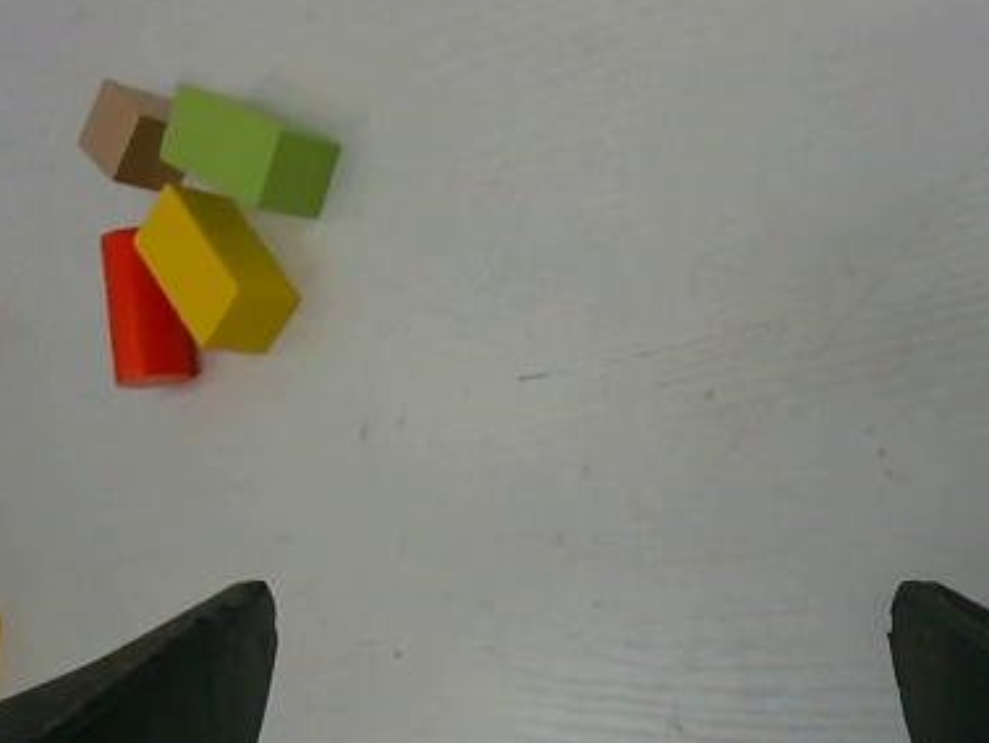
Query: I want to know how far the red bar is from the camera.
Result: It's 328 millimeters away.
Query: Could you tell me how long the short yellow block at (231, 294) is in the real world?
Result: Around 56 millimeters, longest side.
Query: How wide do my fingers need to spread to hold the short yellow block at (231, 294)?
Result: Approximately 33 millimeters.
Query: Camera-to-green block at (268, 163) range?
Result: Its depth is about 291 millimeters.
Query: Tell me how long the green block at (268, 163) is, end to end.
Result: Approximately 54 millimeters.
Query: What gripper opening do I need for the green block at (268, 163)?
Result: The green block at (268, 163): about 26 millimeters.
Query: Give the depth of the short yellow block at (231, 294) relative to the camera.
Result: Close to 298 millimeters.
